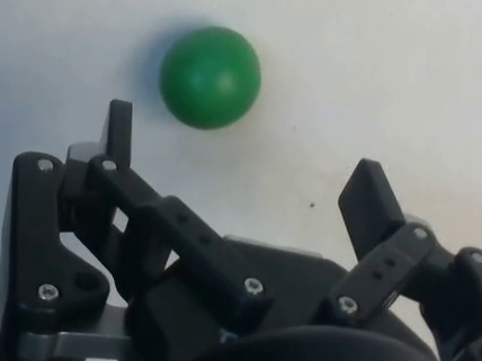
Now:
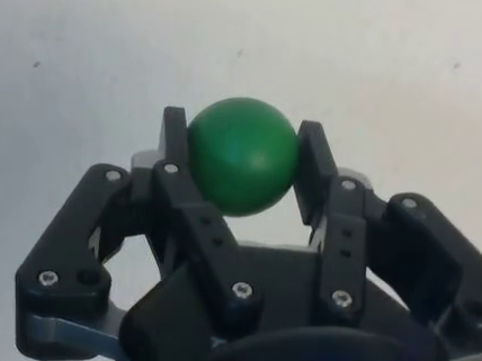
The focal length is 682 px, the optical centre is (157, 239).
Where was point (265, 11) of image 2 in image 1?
out of view
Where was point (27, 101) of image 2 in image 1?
[298, 228]
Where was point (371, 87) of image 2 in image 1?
out of view
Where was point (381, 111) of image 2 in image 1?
out of view
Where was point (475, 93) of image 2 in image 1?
out of view
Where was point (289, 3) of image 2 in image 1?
out of view
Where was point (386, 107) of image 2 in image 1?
out of view
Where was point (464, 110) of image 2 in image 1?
out of view
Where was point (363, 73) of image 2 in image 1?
out of view
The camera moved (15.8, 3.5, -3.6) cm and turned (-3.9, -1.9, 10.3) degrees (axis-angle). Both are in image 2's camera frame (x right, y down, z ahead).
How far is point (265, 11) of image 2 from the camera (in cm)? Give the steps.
In image 1: out of view, so can't triangulate
Depth by eye: about 37.1 cm
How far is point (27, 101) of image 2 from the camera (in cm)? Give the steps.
In image 1: (298, 228)
Lens distortion: small
Corrected for the turn = (298, 228) rotated by (3.9, 1.9, -10.3) degrees = (314, 154)
Disparity in x = 314 - 27 = 287 px
Pixels from centre = 314 - 157 = 157 px
Depth = (focal length * move right - pixels from centre * move ahead) / disparity = (682 * 15.8 - 157 * (-3.6)) / 287 = (10775.6 - (-565.2)) / 287 = 11340.8 / 287 = 39.5 cm
